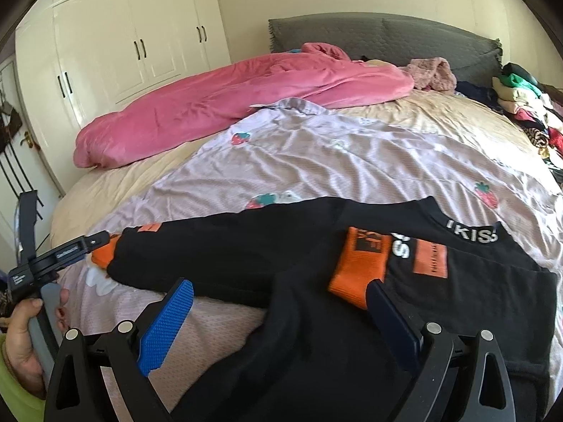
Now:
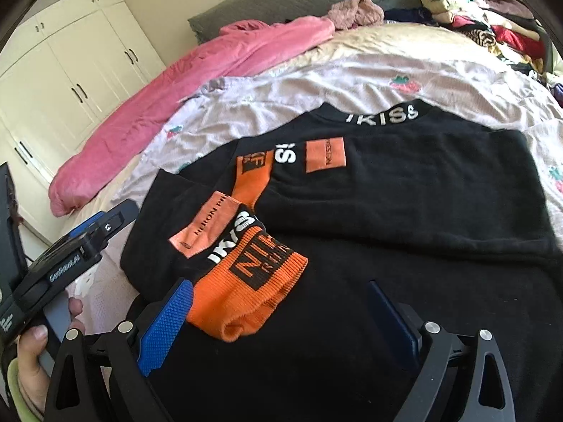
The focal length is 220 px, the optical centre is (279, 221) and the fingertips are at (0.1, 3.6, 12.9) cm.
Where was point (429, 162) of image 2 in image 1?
[496, 291]
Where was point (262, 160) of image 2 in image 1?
[378, 244]
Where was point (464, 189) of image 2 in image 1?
[511, 320]
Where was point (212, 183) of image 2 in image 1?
[313, 241]
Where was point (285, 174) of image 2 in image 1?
[397, 269]
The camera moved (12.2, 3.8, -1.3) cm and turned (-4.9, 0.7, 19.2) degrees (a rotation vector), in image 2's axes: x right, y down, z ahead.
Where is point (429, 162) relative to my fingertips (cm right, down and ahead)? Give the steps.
In image 1: (496, 291)
Lens distortion: too large to triangulate
Depth by eye ≈ 16.6 cm
Right of the camera ≈ 14.0 cm
Down from the camera ≈ -5.5 cm
From the fingertips = (right, down, depth) − fingertips = (14.0, -5.5, 16.6) − (0.1, 3.6, 12.9) = (13.9, -9.1, 3.7) cm
Is that point where the fingertips would close? no
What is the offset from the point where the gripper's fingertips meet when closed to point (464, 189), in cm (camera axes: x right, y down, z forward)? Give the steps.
In image 1: (511, 320)
Lens distortion: too large to triangulate
Depth by eye ≈ 13.8 cm
Right of the camera ≈ 15.9 cm
Down from the camera ≈ -2.7 cm
From the fingertips = (right, down, depth) − fingertips = (15.9, -2.7, 13.8) − (0.1, 3.6, 12.9) = (15.8, -6.3, 0.9) cm
Is that point where the fingertips would close? no
